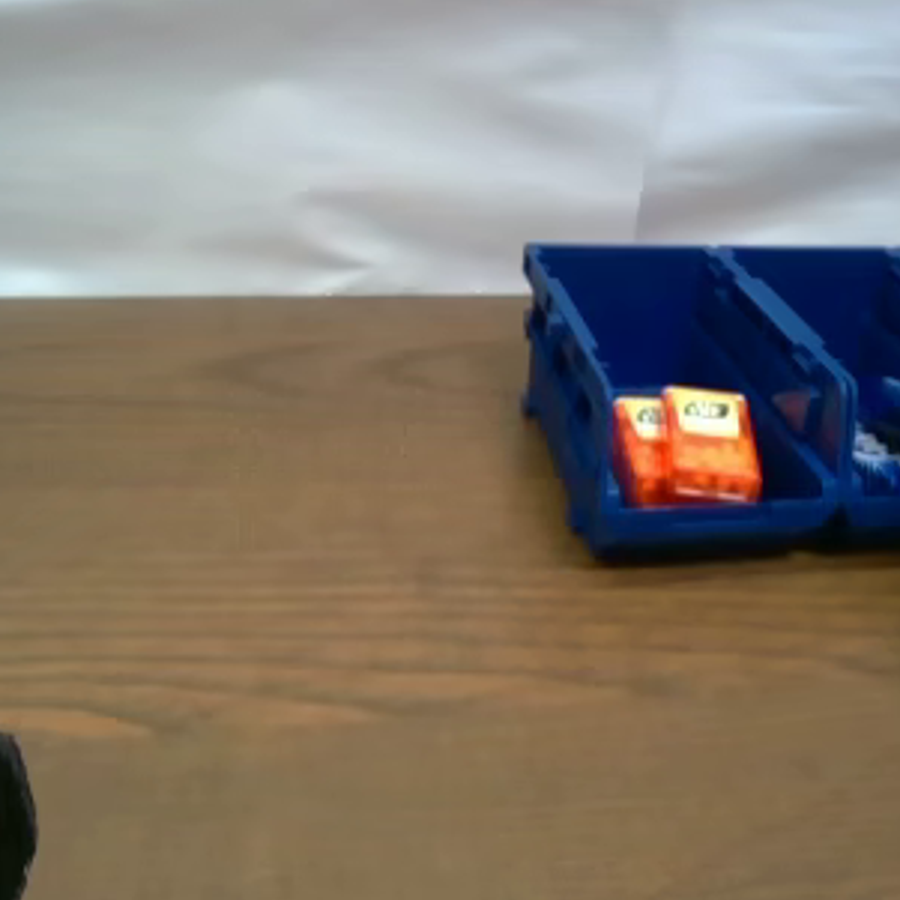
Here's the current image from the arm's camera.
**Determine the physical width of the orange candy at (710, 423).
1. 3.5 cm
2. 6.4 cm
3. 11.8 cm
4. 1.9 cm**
1. 3.5 cm

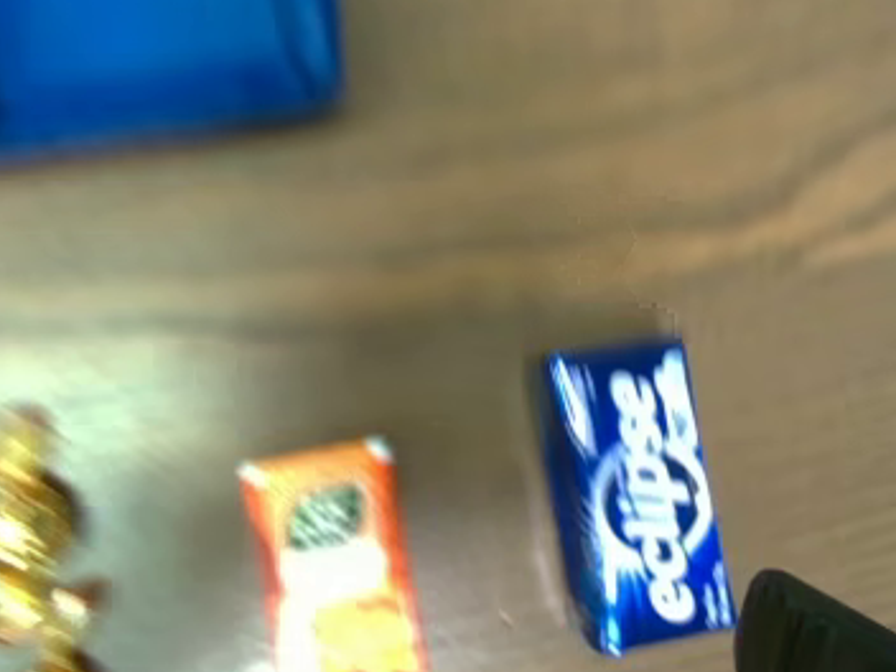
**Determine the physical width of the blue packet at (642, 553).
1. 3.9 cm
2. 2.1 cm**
1. 3.9 cm

